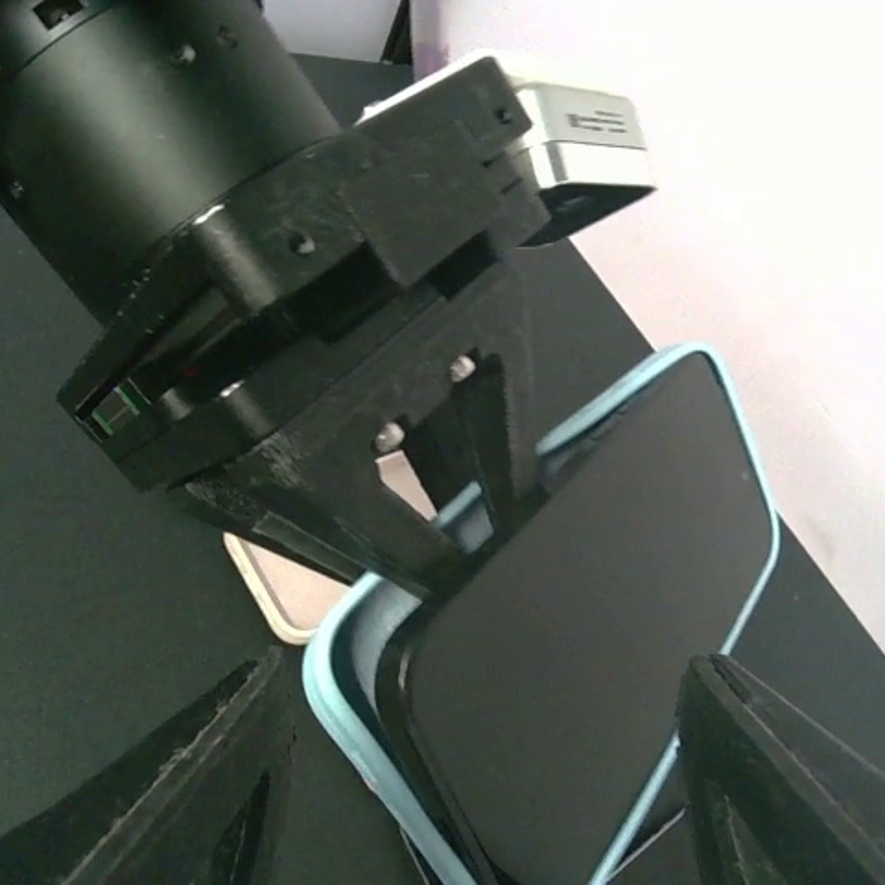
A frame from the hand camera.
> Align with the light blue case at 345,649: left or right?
Left.
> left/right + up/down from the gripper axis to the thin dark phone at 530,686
9 millimetres to the right; 28 millimetres down.
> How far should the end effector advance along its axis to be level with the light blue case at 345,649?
Roughly 28 millimetres.
